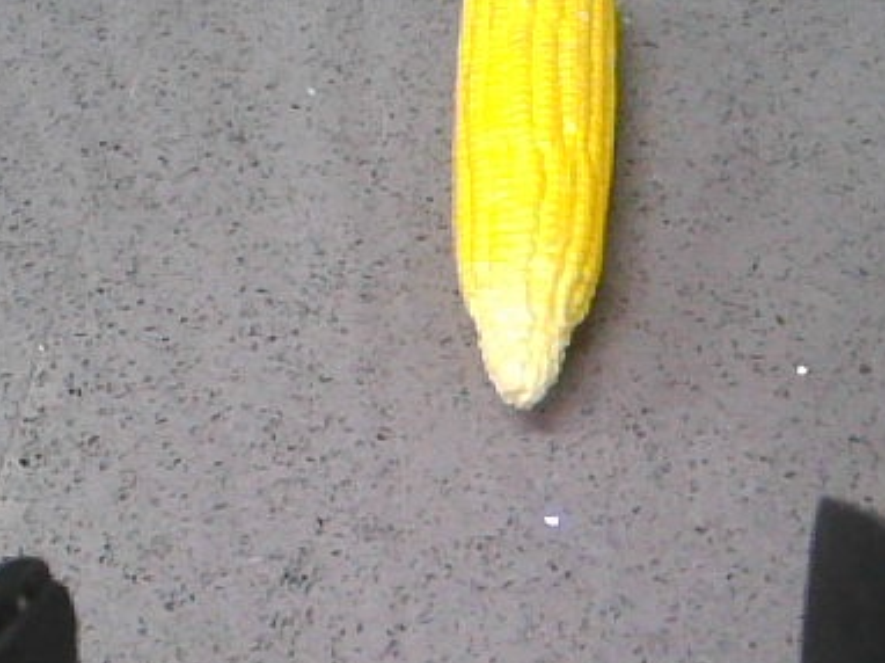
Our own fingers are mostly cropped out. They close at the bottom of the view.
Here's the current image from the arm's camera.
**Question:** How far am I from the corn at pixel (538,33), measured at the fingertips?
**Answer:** ~0.262 m

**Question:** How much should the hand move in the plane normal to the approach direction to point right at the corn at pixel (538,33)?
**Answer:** right: 0.029 m / up: 0.030 m

